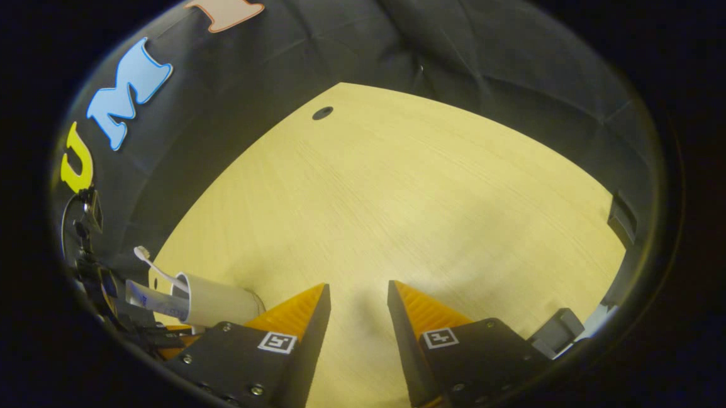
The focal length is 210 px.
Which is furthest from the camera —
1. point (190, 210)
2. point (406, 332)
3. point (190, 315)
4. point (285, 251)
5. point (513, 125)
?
point (190, 210)

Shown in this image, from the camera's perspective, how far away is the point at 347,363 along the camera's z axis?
141 mm

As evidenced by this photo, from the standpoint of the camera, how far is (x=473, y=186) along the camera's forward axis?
201 mm

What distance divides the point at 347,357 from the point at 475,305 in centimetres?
13.0

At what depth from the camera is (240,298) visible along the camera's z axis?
0.19 metres

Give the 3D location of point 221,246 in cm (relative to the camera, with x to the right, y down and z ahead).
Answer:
(-26.3, 8.6, 31.3)

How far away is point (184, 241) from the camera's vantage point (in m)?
0.40

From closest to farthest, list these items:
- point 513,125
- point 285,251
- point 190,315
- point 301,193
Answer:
point 190,315, point 285,251, point 301,193, point 513,125

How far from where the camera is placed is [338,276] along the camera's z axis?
0.20 m

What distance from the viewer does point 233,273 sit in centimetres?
26.3

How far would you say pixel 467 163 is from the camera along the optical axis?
219mm

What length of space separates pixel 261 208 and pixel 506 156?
37.1 cm

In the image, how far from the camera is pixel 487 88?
1.156 ft

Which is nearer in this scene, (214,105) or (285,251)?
(285,251)

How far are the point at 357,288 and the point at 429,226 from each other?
9.9 cm

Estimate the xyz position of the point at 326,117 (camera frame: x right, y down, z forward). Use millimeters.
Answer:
(-75, -216, 413)

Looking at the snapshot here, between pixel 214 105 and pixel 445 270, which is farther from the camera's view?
pixel 214 105

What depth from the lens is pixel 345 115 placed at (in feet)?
1.26

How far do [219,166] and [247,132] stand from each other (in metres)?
0.14

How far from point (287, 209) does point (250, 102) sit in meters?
0.39

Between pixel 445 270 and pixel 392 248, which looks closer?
pixel 445 270

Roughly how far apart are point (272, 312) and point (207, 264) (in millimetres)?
333

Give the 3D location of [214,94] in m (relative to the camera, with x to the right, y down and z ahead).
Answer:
(-0.361, -0.322, 0.347)
